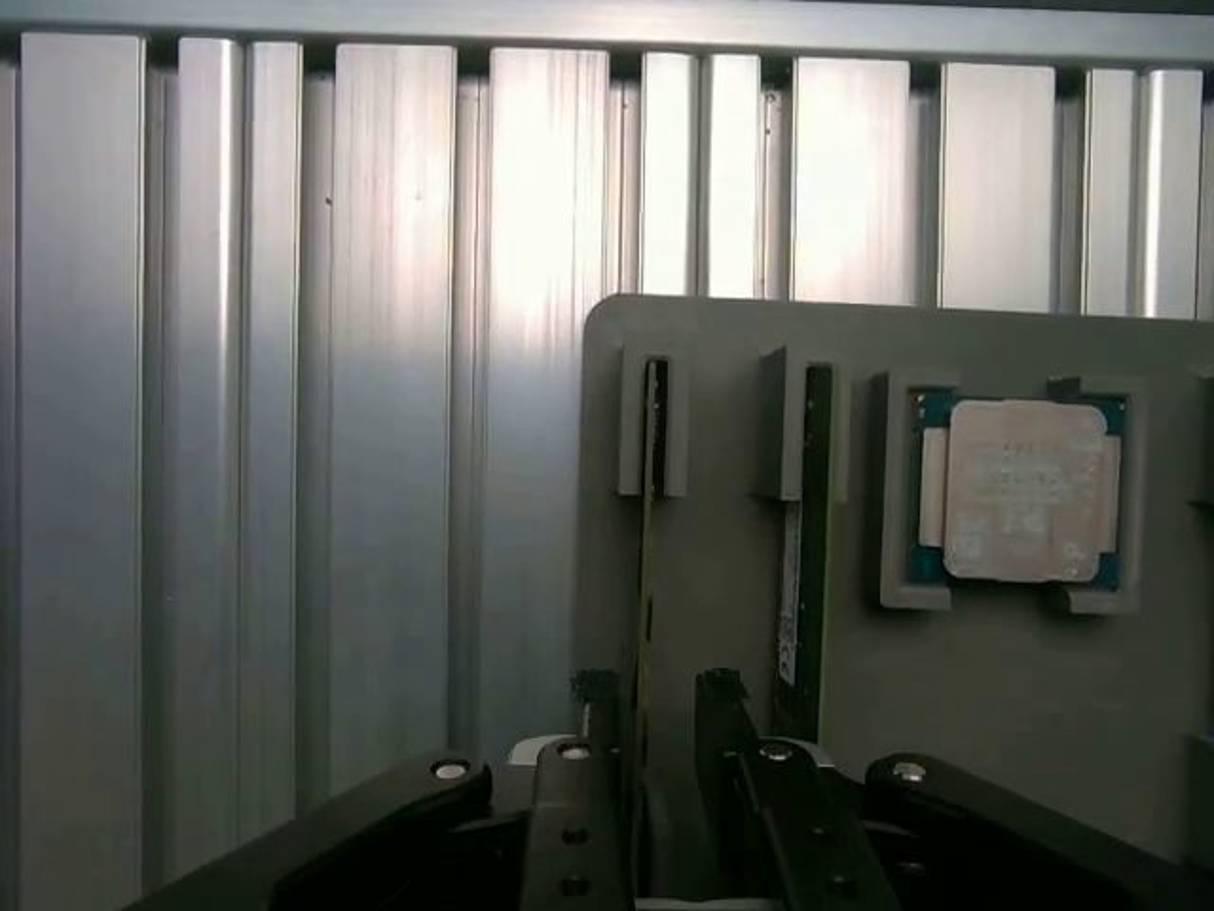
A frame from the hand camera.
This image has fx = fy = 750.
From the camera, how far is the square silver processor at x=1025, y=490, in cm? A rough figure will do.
18 cm.

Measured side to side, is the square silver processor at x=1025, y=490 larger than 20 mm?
Yep

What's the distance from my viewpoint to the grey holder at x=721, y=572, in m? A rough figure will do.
It's roughly 0.19 m from the lens.

